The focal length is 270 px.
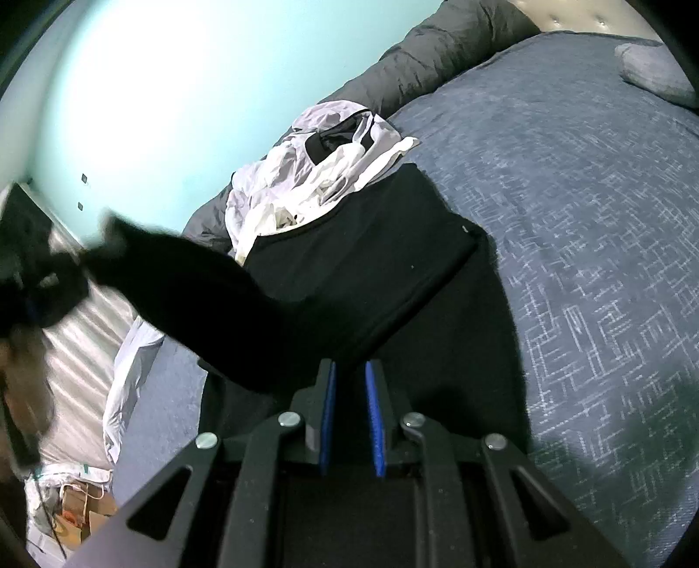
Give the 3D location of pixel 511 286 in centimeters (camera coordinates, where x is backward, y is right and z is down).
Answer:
(-15.3, 10.7, -0.8)

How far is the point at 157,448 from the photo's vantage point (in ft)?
1.387

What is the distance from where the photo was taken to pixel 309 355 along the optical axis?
9.22 inches

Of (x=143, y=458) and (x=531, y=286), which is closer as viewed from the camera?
(x=531, y=286)

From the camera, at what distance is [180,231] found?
1.308m

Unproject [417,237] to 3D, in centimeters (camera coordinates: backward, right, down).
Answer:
(-22.8, 6.1, -5.4)

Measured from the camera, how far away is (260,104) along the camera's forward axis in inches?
34.24

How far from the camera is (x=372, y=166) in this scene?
1.391 feet

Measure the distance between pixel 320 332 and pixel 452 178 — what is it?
8.96 inches

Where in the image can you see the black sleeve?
[175,280]

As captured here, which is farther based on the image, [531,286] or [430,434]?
[531,286]

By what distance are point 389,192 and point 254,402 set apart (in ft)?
0.945

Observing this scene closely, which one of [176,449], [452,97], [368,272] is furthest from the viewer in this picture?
[452,97]

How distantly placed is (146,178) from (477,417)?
1.686 metres

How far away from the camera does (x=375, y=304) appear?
217 millimetres

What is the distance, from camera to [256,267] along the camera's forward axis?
43.3 cm

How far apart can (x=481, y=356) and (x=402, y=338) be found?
0.061m

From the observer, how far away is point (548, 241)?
0.147m
